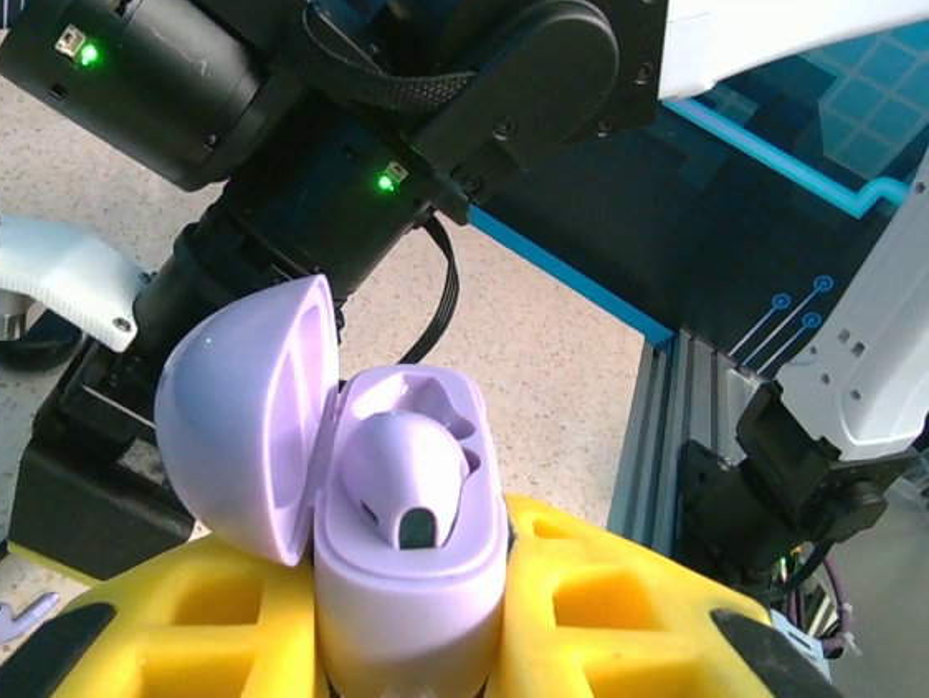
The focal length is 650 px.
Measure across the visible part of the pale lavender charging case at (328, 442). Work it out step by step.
True size ≈ 4.8 cm
Endpoints: (220, 312), (495, 645)
Size in pixels = sqrt((495 - 220)^2 + (645 - 312)^2) = 432 px
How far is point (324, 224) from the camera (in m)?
0.19
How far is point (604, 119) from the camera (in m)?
0.18
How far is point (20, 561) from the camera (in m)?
0.28
